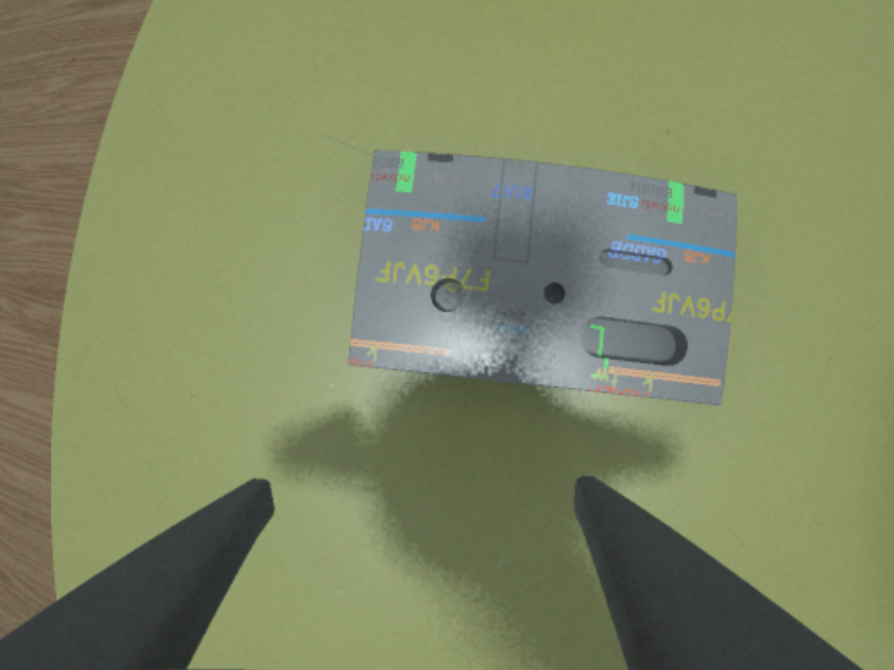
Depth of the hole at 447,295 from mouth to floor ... 1.2 cm
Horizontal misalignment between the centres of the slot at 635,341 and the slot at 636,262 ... 2.5 cm
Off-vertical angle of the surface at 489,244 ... 90°
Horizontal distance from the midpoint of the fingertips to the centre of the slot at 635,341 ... 6.8 cm
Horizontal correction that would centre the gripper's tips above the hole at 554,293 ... 5.9 cm
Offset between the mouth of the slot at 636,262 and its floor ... 0.5 cm
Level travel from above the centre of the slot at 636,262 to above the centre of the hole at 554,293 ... 2.9 cm
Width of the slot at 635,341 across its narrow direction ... 1.3 cm
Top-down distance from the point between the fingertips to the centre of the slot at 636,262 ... 8.4 cm
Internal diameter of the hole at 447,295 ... 1.1 cm
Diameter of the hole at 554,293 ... 0.7 cm
